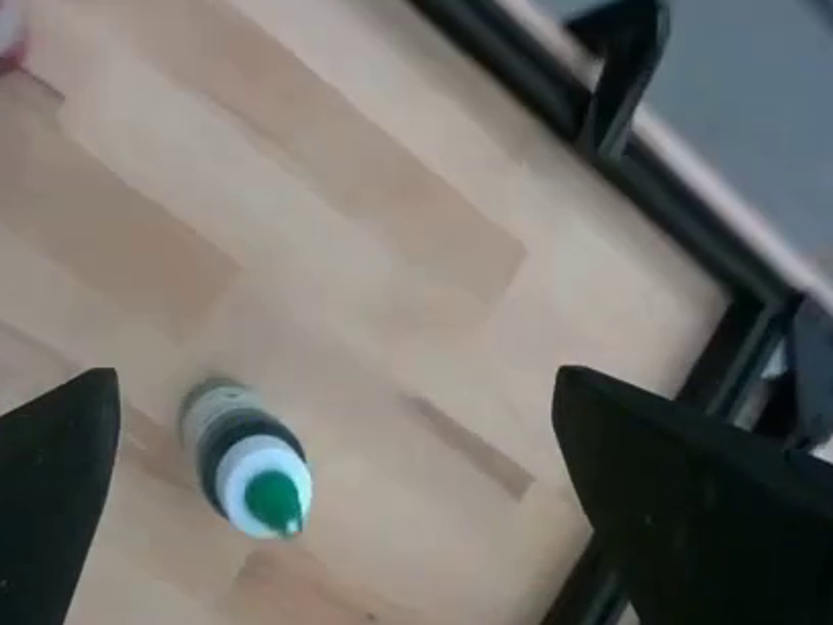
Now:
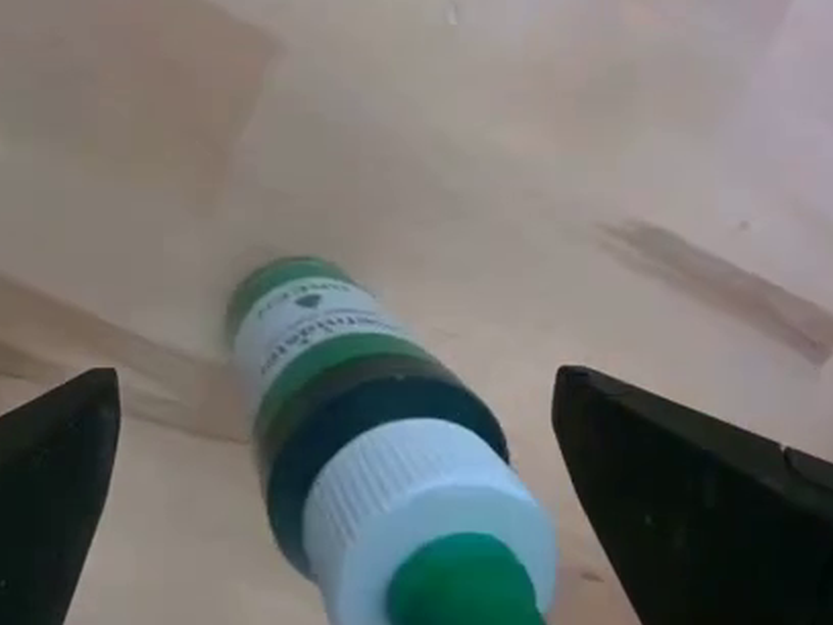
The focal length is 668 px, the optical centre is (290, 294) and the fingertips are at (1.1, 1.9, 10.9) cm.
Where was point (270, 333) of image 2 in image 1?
[206, 409]
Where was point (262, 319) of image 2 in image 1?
[208, 404]
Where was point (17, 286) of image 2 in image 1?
[70, 365]
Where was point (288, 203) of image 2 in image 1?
[229, 347]
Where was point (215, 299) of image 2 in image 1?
[177, 394]
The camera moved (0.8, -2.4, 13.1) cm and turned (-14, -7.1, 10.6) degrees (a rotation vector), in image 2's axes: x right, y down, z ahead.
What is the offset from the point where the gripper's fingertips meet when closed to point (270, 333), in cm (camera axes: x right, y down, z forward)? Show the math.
Same point in image 1: (206, 409)
Lens distortion: small
With the camera's turn undone = (206, 409) rotated by (14, 7.1, -10.6) degrees = (297, 251)
Disparity in y = 251 − 333 = -82 px
Pixels from centre = 251 − 294 = -43 px
Depth = (focal length × move down − pixels from centre × move ahead) / disparity = (668 × (-2.4) − (-43) × 13.1) / (-82) = (-1603.2 − (-563.3)) / (-82) = -1039.9 / (-82) = 12.7 cm
Right of the camera = (x − centre x) × depth / focal length = (270 − 290) × 12.7 / 668 = -0.4 cm
Down from the camera = (y − centre y) × depth / focal length = (333 − 294) × 12.7 / 668 = 0.7 cm
From the fingertips = (right, down, depth) − fingertips = (-0.4, 0.7, 12.7) − (1.1, 1.9, 10.9) = (-1.5, -1.2, 1.8) cm
Between the fingers? no
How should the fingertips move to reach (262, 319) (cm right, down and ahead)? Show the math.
Same point in image 1: (208, 404)
Lens distortion: small
With the camera's turn undone = (208, 404) rotated by (14, 7.1, -10.6) degrees = (298, 246)
Disparity in y = 246 − 319 = -73 px
Pixels from centre = 246 − 294 = -48 px
Depth = (focal length × move down − pixels from centre × move ahead) / disparity = (668 × (-2.4) − (-48) × 13.1) / (-73) = (-1603.2 − (-628.8)) / (-73) = -974.4 / (-73) = 13.3 cm
Right of the camera = (x − centre x) × depth / focal length = (262 − 290) × 13.3 / 668 = -0.6 cm
Down from the camera = (y − centre y) × depth / focal length = (319 − 294) × 13.3 / 668 = 0.5 cm
From the fingertips = (right, down, depth) − fingertips = (-0.6, 0.5, 13.3) − (1.1, 1.9, 10.9) = (-1.7, -1.4, 2.4) cm
Between the fingers? no
